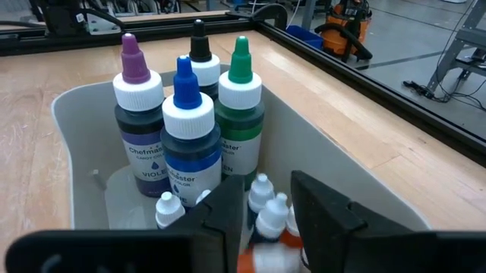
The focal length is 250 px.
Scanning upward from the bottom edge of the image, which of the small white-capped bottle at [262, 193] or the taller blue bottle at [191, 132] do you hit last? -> The taller blue bottle
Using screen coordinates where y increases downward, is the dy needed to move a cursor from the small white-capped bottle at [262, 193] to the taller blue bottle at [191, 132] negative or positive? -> Negative
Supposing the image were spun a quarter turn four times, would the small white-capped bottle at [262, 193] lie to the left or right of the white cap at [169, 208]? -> Right
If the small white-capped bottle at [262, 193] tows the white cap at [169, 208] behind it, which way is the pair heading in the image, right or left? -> Right
